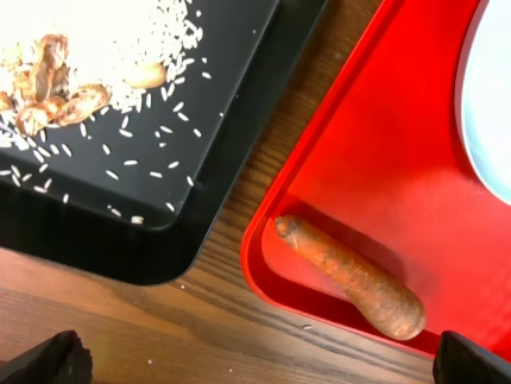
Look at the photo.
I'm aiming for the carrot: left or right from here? right
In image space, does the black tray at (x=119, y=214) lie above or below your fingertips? above
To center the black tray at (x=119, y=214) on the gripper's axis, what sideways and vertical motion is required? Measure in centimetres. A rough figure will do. 8 cm left and 2 cm down
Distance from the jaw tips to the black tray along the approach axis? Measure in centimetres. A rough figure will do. 12 cm
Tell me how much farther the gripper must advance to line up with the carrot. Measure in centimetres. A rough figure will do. 12 cm
